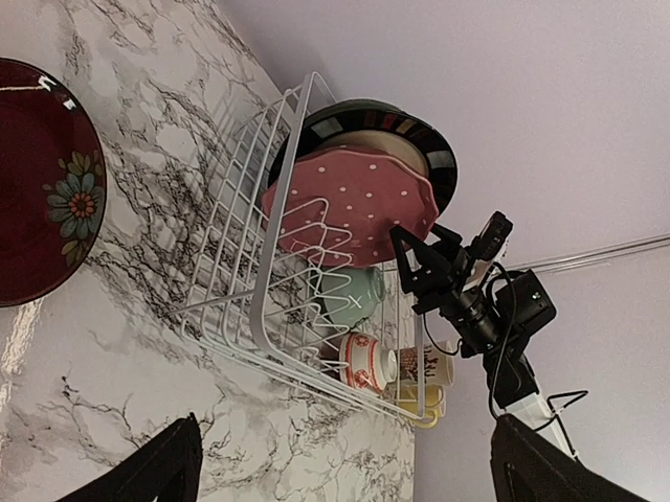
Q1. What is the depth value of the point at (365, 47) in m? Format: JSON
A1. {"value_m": 0.468}

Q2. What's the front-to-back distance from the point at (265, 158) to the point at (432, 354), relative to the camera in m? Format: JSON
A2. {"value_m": 0.251}

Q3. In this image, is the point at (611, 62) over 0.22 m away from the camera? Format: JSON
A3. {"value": true}

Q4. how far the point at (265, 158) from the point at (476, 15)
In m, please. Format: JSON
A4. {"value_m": 0.370}

